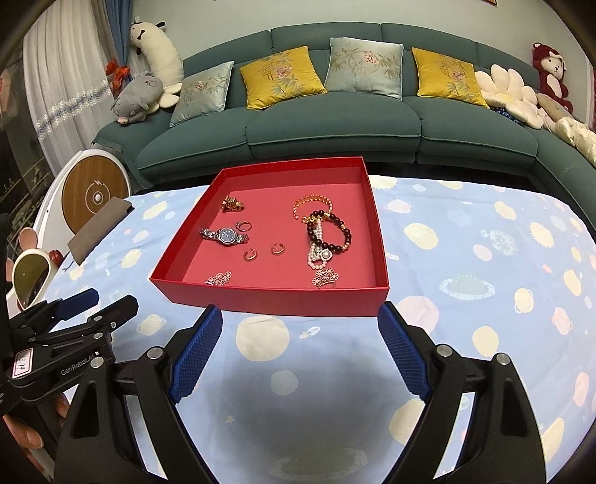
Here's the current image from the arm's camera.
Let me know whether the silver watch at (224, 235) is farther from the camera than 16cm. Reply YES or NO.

YES

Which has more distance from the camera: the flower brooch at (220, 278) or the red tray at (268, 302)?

The more distant is the flower brooch.

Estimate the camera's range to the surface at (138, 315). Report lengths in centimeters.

Depth: 23cm.

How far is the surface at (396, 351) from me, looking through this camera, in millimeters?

Roughly 88mm.

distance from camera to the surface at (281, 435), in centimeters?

Maybe 13cm.

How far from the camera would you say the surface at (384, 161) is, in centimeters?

Roughly 87cm.

